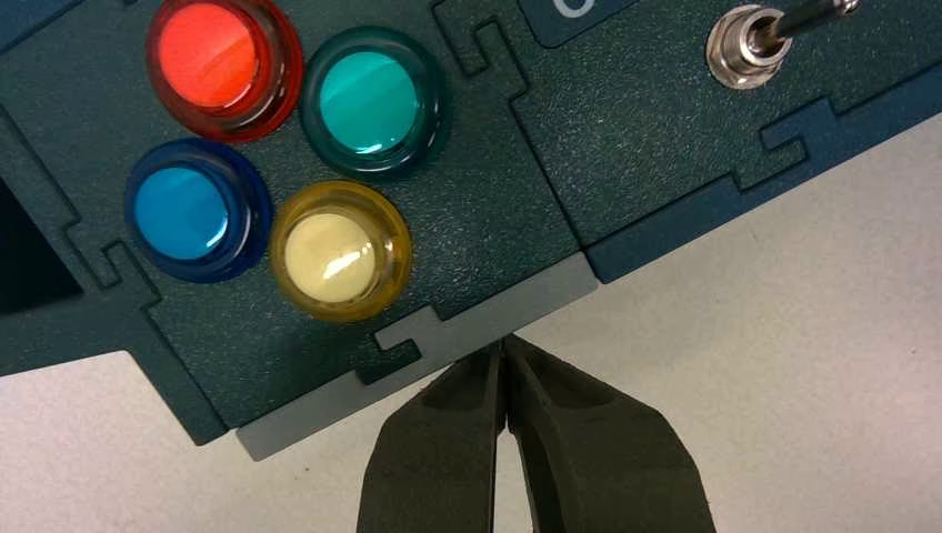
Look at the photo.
the yellow button, width
Report lengths in cm. -> 3.2 centimeters
How far does the yellow button lie from the point of view of this shot (cm)? -> 10.7 centimeters
